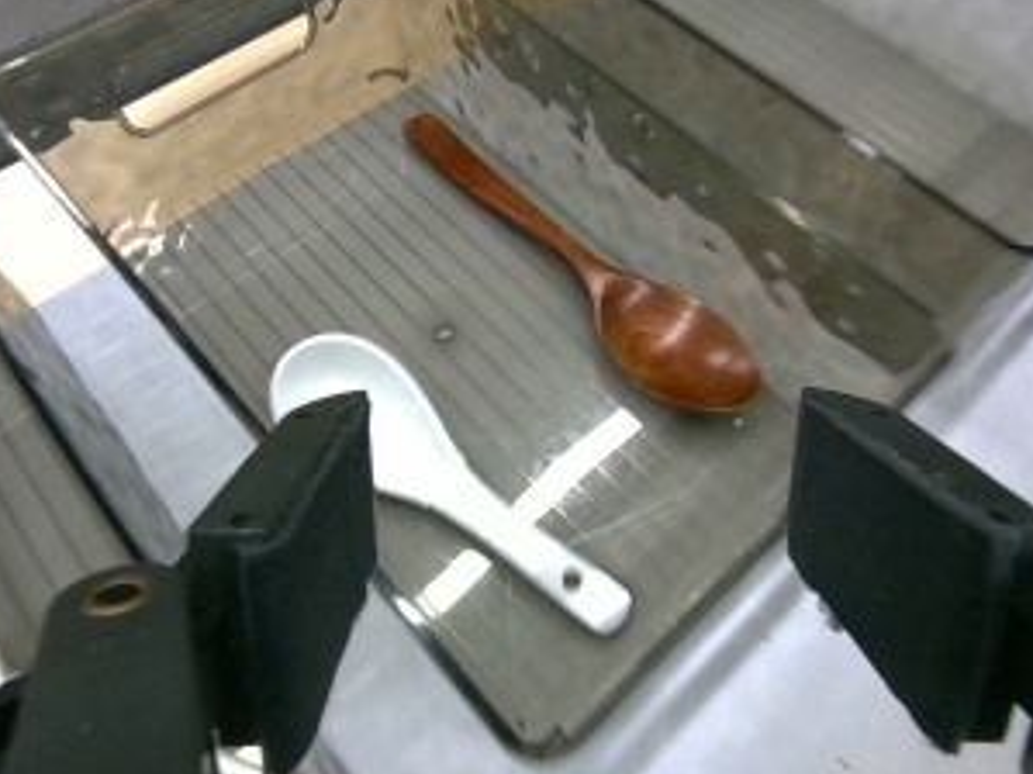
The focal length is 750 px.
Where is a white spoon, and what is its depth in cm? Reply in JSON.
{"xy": [333, 364], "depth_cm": 24.5}
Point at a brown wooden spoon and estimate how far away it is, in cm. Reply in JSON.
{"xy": [678, 350], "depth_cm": 25.8}
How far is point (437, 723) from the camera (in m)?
0.22
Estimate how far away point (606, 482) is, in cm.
25.4
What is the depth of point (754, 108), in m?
0.25
